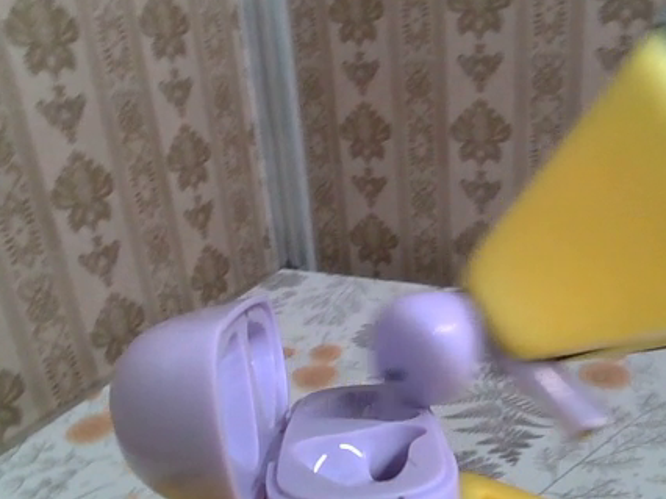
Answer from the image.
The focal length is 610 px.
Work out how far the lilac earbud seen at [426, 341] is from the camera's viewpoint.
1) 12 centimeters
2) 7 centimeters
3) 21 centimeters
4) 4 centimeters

2

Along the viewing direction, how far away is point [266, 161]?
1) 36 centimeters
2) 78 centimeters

2

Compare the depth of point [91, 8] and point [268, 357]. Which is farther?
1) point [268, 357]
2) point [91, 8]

2

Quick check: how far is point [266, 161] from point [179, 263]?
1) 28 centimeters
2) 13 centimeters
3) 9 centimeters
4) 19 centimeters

4

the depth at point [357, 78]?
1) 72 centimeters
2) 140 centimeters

1

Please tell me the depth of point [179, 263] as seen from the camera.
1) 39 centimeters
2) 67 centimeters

2

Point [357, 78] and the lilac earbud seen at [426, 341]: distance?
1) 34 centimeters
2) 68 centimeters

2

